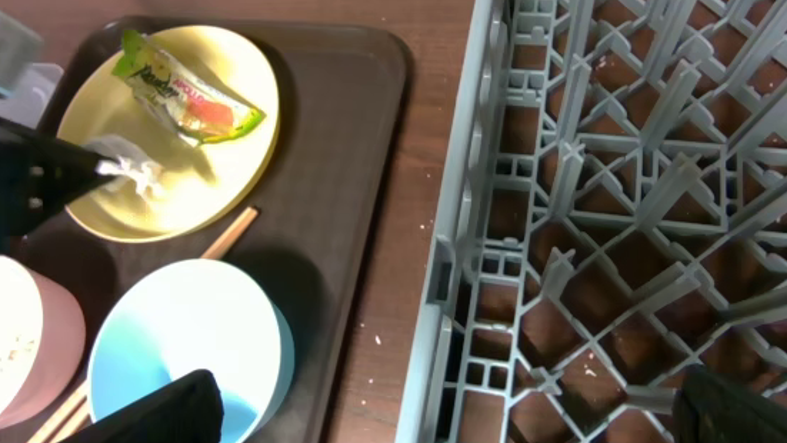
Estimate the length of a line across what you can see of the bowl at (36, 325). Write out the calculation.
True size ≈ 9.4 cm
Opposite edges: (36, 273), (36, 413)
Size in pixels = 413 − 273 = 140 px
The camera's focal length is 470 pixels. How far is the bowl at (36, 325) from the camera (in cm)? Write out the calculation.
Distance from the camera = focal length × true size / size in pixels = 470 × 9.4 / 140 = 31.6 cm
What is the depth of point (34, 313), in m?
0.289
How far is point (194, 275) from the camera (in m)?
0.281
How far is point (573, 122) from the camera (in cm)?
28.7
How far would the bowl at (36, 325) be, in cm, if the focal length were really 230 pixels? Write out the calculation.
Distance from the camera = focal length × true size / size in pixels = 230 × 9.4 / 140 = 15.4 cm
